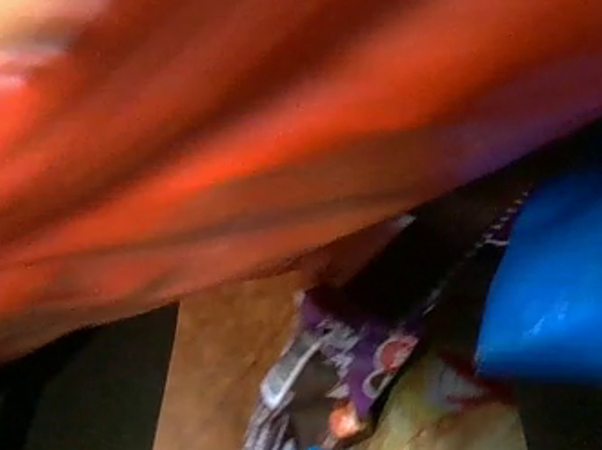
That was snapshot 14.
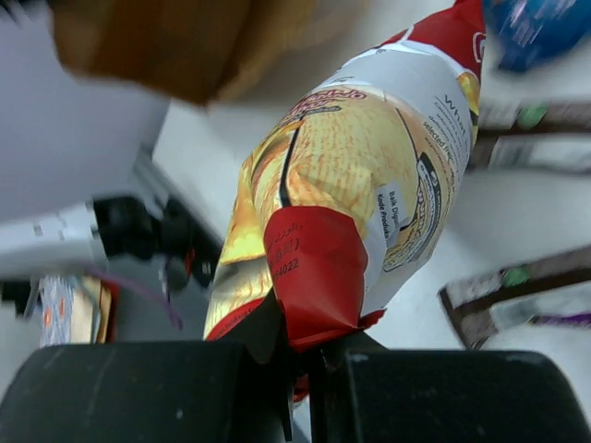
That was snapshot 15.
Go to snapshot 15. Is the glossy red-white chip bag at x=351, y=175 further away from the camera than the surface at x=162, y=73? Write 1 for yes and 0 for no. 0
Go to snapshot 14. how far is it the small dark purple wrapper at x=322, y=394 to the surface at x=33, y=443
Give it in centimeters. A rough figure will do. 11 cm
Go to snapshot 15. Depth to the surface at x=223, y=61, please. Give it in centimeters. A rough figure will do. 41 cm
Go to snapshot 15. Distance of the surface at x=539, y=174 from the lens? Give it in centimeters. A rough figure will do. 29 cm
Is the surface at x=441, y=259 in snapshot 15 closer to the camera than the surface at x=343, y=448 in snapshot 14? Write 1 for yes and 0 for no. 0
